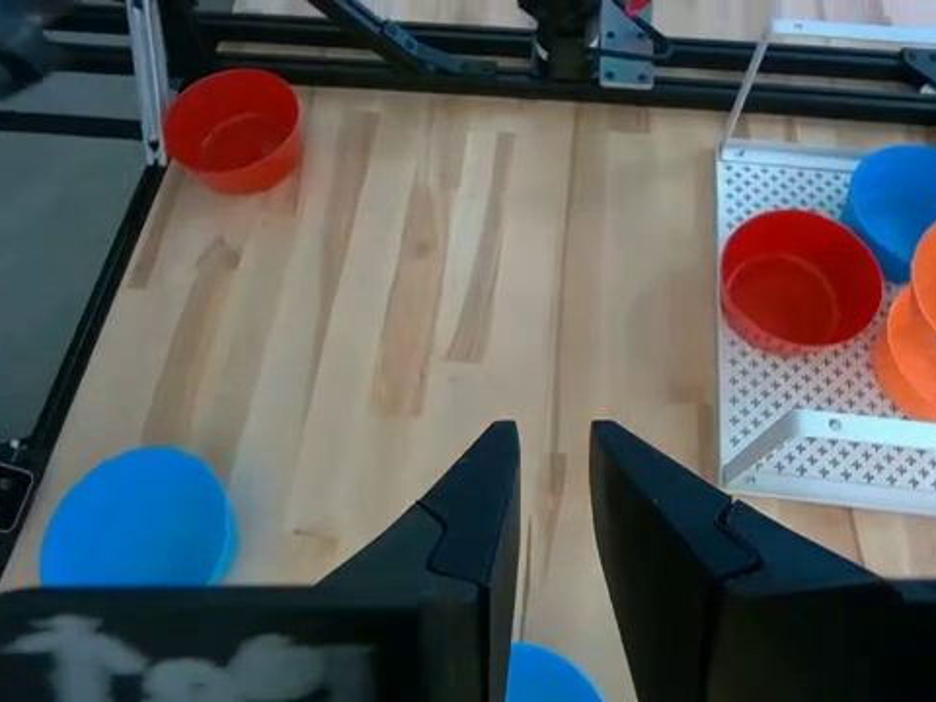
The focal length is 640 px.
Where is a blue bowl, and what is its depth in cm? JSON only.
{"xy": [145, 525], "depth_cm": 44.5}
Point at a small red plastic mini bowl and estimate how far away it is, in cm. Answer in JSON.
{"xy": [798, 270], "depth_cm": 52.4}
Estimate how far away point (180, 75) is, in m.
0.612
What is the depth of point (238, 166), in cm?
58.4
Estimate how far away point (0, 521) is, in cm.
43.0
